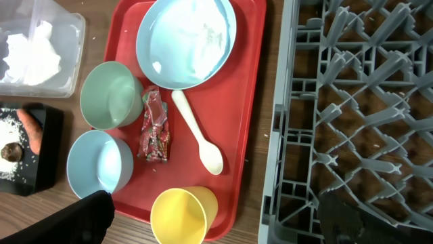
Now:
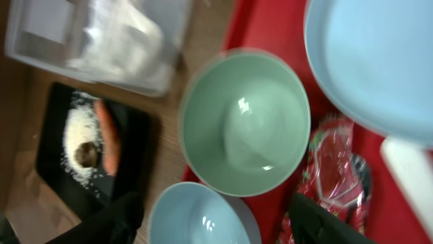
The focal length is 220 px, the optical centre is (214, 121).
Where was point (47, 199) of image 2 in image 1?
out of view
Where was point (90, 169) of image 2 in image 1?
[16, 164]
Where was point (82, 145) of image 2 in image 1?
[7, 144]
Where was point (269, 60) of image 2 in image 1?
[119, 64]
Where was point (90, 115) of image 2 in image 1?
[12, 123]
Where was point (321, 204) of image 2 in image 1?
[153, 127]
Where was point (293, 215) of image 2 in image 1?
on the gripper
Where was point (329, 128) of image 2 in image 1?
[150, 91]
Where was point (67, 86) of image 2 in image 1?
out of view
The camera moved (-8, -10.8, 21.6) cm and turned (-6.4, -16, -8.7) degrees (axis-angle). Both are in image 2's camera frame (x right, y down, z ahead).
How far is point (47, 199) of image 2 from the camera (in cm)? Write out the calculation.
In image 1: out of view, so can't triangulate
Estimated depth ≈ 48.1 cm
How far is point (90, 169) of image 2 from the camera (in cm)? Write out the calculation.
In image 1: (16, 164)
Lens distortion: small
Without the rotation = (16, 164) rotated by (6.4, 16, 8.7) degrees = (106, 113)
Parallax in y = 113 − 169 = -56 px
Pixels from centre = 113 − 121 = -8 px
Depth = (focal length × move down − pixels from centre × move ahead) / parallax = (220 × (-10.8) − (-8) × 21.6) / (-56) = (-2376 − (-172.8)) / (-56) = -2203.2 / (-56) = 39.3 cm
